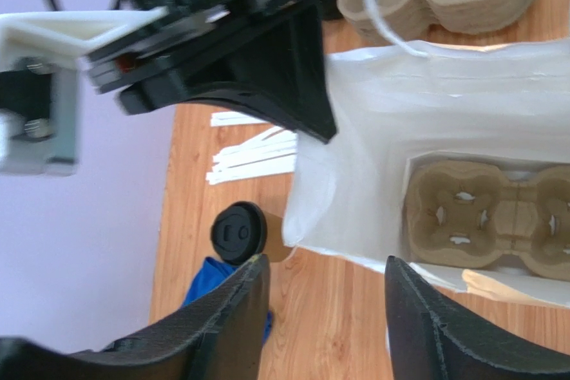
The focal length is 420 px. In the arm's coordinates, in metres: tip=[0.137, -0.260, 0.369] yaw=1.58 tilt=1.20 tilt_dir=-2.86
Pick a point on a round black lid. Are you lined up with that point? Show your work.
Round black lid: at (238, 228)
Spot straight below the gripper: (526, 301)
Error right in the picture ≈ -0.317 m
Error up in the picture ≈ 0.095 m
Picture right, in the arm's axes = (cos(yaw), sin(yaw)) = (cos(1.58), sin(1.58)) = (-0.009, 1.000)
Picture up, in the arm's axes = (-sin(yaw), cos(yaw)) = (-1.000, -0.009)
Move = error right × picture right + error up × picture up = -0.317 × (-0.009, 1.000) + 0.095 × (-1.000, -0.009) = (-0.092, -0.318) m
Goal = tip + move = (0.137, -0.260) + (-0.092, -0.318) = (0.045, -0.578) m
Length of the move = √((-0.092)² + (-0.318)²) = 0.331 m
Lined up (within 0.02 m)? 0.331 ≥ 0.02, so no
